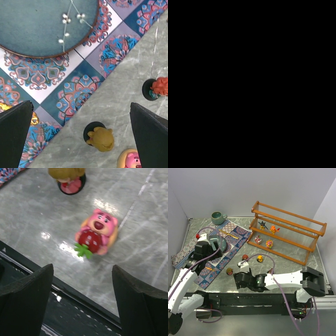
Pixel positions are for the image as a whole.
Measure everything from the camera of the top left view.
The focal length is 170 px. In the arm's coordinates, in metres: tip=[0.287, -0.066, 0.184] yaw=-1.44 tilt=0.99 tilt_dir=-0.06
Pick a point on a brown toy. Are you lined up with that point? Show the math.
Brown toy: pixel (101, 137)
Where the gripper would land if lowered straight down: (58, 102)
Offset right in the picture ~ 0.065 m
Offset up in the picture ~ -0.057 m
Picture right, in the arm's axes = (cos(yaw), sin(yaw)) = (cos(-1.44), sin(-1.44)) = (0.130, -0.991)
Picture up, in the arm's axes = (-sin(yaw), cos(yaw)) = (0.991, 0.130)
Move = offset right * picture right + offset up * picture up = 0.065 * (0.130, -0.991) + (-0.057) * (0.991, 0.130) = (-0.048, -0.072) m
Goal = tip + move = (0.287, -0.066) + (-0.048, -0.072) = (0.239, -0.138) m
Length of the move = sqrt((-0.048)**2 + (-0.072)**2) = 0.087 m
Lined up (within 0.02 m)? 0.087 >= 0.02, so no
